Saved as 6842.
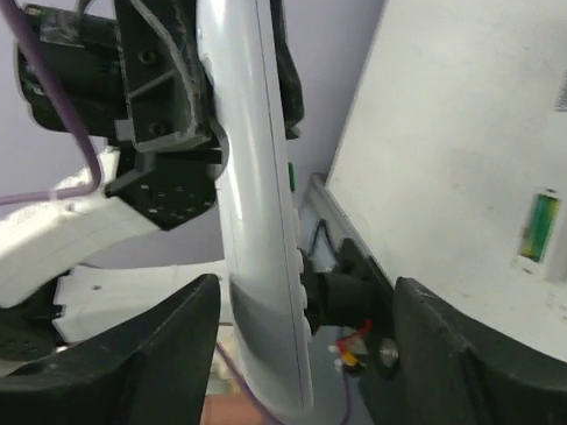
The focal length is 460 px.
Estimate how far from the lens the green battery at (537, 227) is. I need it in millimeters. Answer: Approx. 305 millimeters.
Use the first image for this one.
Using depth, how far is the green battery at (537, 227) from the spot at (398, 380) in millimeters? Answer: Approx. 235 millimeters.
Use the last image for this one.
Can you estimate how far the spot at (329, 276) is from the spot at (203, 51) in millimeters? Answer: Approx. 413 millimeters.
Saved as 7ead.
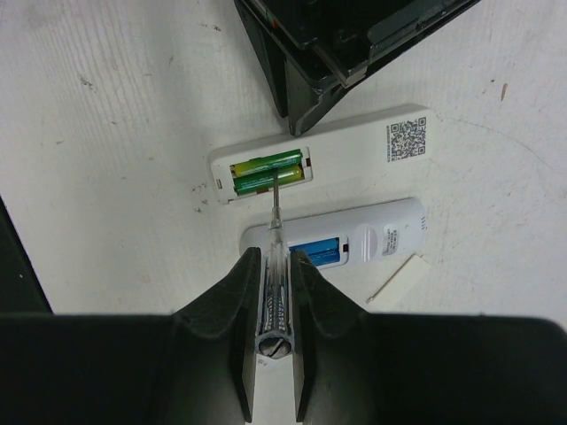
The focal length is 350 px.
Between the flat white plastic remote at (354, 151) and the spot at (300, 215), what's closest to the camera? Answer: The flat white plastic remote at (354, 151).
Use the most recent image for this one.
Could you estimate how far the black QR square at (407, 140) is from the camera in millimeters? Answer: Approx. 230 millimeters.
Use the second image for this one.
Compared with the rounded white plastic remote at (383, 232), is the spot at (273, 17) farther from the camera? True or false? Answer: False.
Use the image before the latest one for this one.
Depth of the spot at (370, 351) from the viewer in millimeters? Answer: Approx. 519 millimeters.
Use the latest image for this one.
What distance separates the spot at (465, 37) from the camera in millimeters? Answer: Approx. 231 millimeters.
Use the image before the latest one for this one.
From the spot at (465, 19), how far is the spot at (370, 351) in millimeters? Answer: Approx. 367 millimeters.
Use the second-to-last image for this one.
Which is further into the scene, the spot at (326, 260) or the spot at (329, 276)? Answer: The spot at (326, 260).
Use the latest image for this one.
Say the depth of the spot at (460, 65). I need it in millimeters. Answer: Approx. 239 millimeters.
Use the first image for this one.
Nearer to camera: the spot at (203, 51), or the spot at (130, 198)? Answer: The spot at (203, 51).
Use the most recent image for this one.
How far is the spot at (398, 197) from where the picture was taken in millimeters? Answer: Approx. 273 millimeters.
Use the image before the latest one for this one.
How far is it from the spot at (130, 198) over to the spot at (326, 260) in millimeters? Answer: Approx. 397 millimeters.
